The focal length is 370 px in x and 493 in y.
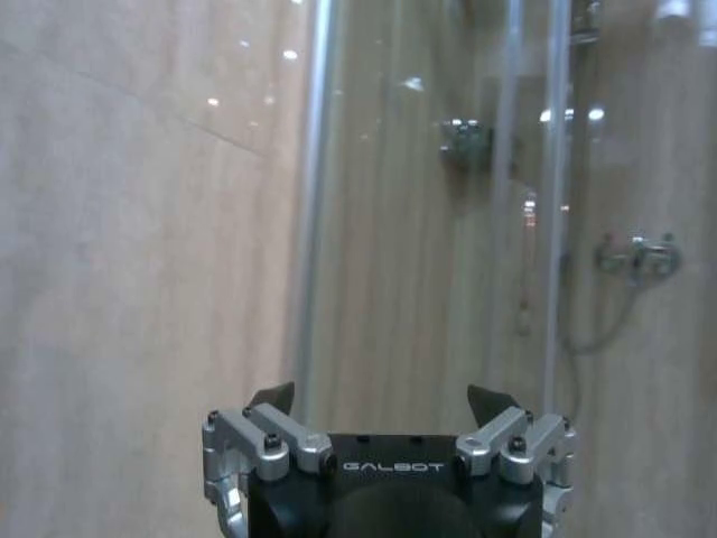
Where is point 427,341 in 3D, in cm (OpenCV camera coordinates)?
(20.0, 15.6, 113.1)

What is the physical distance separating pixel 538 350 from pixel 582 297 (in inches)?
28.35

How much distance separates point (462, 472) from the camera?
0.389ft

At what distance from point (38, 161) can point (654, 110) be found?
1357mm

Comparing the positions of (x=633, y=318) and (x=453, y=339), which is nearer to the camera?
(x=633, y=318)

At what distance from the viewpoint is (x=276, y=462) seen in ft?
0.386

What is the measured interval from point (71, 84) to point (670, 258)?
50.82 inches

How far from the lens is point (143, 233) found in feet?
1.642

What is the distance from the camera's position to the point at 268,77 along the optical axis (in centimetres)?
64.7

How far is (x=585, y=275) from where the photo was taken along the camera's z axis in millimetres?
1084

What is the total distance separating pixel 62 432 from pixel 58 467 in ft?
0.107

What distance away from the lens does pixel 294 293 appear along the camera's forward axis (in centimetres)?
69.0

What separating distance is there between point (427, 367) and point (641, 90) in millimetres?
861

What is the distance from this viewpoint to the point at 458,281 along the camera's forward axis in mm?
1282

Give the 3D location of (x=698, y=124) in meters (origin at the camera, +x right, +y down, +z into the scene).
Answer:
(0.891, -0.296, 0.964)

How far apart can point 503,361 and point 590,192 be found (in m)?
0.467

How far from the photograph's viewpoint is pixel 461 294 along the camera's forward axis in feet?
4.180

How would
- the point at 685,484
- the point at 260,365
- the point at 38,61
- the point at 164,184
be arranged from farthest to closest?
the point at 685,484
the point at 260,365
the point at 164,184
the point at 38,61

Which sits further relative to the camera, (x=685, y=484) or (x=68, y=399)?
(x=685, y=484)

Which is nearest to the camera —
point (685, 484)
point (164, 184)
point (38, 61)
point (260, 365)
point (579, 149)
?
point (38, 61)

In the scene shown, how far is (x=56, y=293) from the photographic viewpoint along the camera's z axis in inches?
16.92

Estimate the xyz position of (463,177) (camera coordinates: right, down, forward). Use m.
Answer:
(0.355, -0.255, 1.287)
